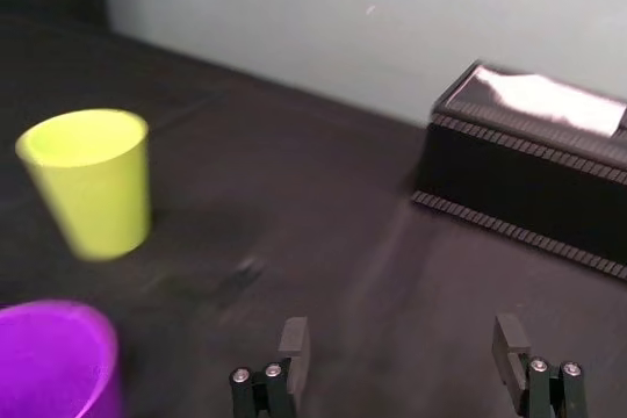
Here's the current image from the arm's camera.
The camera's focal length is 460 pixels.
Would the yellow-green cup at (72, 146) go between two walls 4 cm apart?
no
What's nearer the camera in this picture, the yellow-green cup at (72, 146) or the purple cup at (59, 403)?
purple cup
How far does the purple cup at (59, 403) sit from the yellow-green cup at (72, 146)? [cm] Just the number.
16.2
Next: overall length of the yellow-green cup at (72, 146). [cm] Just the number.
9.6
